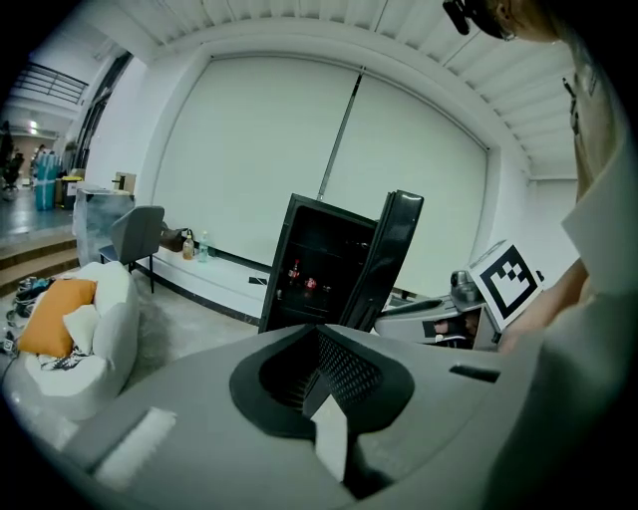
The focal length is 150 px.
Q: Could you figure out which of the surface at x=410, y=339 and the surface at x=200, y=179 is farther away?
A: The surface at x=200, y=179
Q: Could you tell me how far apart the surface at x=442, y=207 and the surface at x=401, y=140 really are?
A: About 71.8 cm
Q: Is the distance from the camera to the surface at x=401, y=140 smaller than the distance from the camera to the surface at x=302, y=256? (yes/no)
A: No
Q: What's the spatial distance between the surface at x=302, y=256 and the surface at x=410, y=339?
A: About 71.4 cm
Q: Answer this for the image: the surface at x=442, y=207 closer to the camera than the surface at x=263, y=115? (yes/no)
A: No
